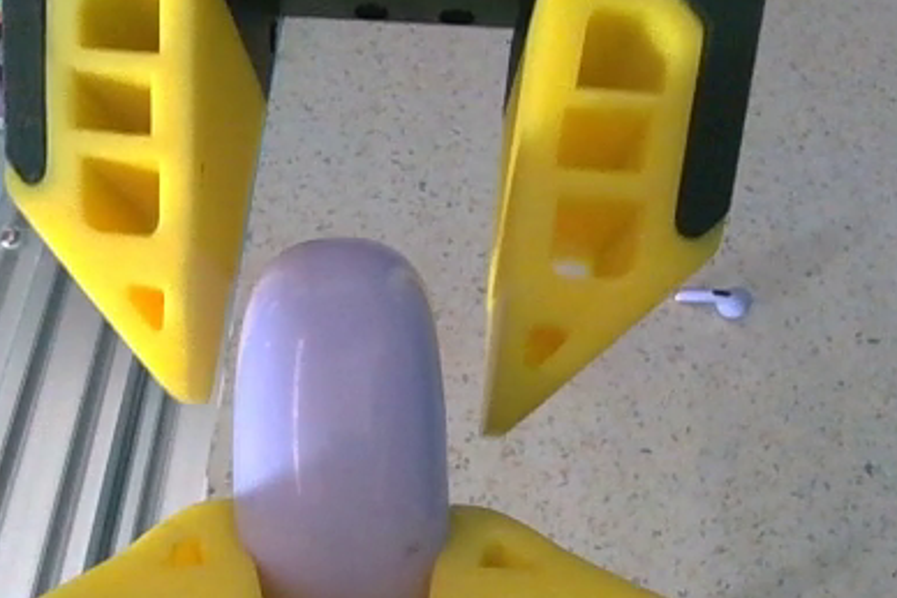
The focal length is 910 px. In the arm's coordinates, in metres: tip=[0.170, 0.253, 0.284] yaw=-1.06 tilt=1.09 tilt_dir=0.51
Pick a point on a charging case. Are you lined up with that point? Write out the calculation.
Charging case: pixel (336, 451)
Where the gripper would land if lowered vertically: (352, 564)
Error right in the picture ~ -0.002 m
Error up in the picture ~ 0.003 m
Picture right, in the arm's axes = (cos(yaw), sin(yaw)) = (cos(-1.06), sin(-1.06)) = (0.489, -0.872)
Picture up, in the arm's axes = (-sin(yaw), cos(yaw)) = (0.872, 0.489)
Move = error right * picture right + error up * picture up = -0.002 * (0.489, -0.872) + 0.003 * (0.872, 0.489) = (0.002, 0.003) m
New position = tip + move = (0.170, 0.253) + (0.002, 0.003) = (0.172, 0.256) m
Distance to move = sqrt(0.002**2 + 0.003**2) = 0.004 m
Lined up (within 0.02 m)? 0.004 < 0.02, so yes
